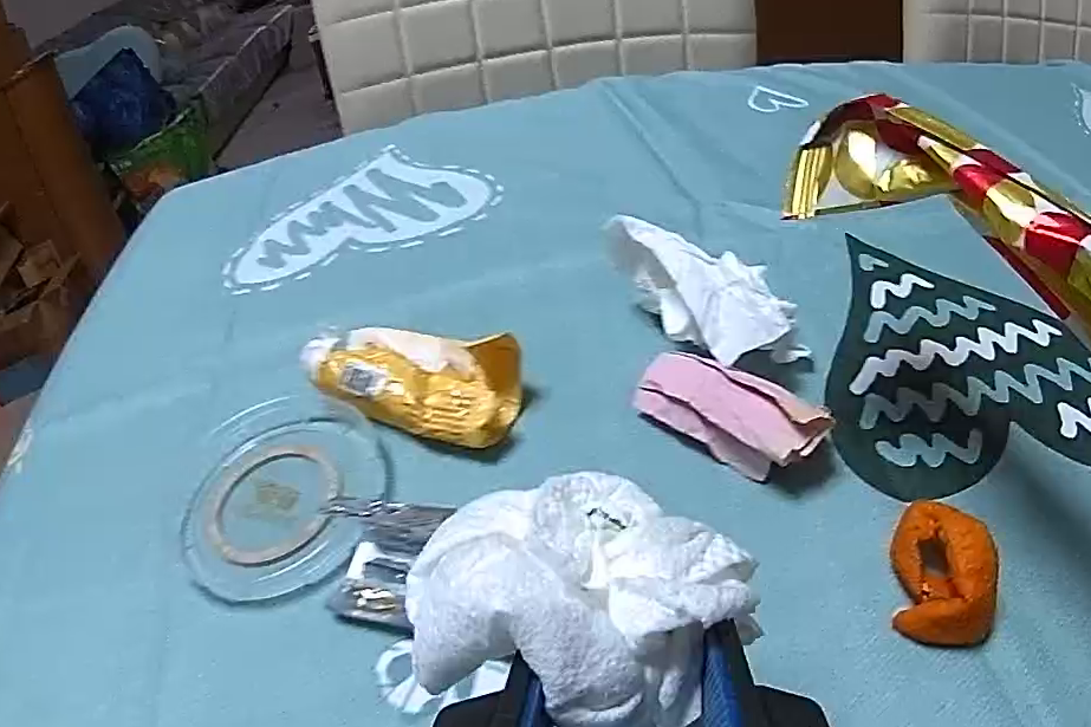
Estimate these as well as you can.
How wide must the gripper open to fit around the pink paper at (748, 423)? A rough figure will do.
3 cm
I'd like to know the distance between the pink paper at (748, 423) and the white tissue at (571, 572).
A) 27 cm
B) 18 cm
C) 40 cm
D) 13 cm
D) 13 cm
